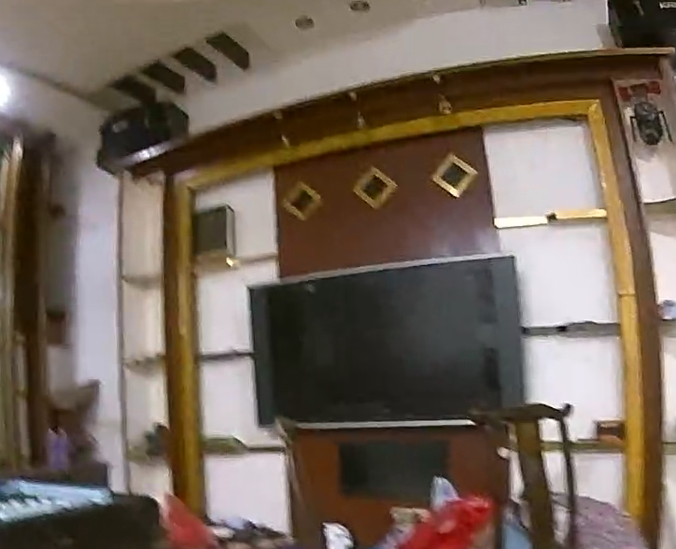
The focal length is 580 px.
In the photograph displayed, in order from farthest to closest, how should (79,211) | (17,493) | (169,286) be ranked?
(79,211) → (169,286) → (17,493)

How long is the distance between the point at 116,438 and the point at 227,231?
1.37 m

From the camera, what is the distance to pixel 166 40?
2924mm

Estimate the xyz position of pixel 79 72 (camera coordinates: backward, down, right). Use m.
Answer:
(-3.009, -1.280, -1.439)

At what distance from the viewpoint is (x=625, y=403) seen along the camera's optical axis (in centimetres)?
207.9

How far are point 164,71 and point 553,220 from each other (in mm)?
2353

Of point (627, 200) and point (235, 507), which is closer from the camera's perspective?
point (627, 200)

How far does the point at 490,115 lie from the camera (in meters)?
2.54

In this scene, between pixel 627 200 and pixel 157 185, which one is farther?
pixel 157 185

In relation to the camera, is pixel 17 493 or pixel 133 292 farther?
pixel 133 292

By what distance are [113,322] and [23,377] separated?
2.119ft

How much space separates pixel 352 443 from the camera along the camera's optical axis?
8.325ft

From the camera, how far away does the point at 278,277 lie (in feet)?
9.35

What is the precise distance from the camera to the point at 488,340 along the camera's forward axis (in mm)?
2283

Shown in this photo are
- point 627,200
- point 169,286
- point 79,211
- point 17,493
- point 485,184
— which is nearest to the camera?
point 17,493

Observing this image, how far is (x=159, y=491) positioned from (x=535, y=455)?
2122 mm

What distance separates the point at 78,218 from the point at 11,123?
32.71 inches

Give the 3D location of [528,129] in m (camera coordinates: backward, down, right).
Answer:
(-2.533, -0.716, 0.872)

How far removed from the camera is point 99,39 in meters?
2.77

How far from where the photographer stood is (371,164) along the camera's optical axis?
2774 millimetres

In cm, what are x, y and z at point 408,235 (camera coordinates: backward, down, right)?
(-262.3, -18.4, 31.9)

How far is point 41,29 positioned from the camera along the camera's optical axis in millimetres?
2544

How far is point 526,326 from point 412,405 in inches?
23.62
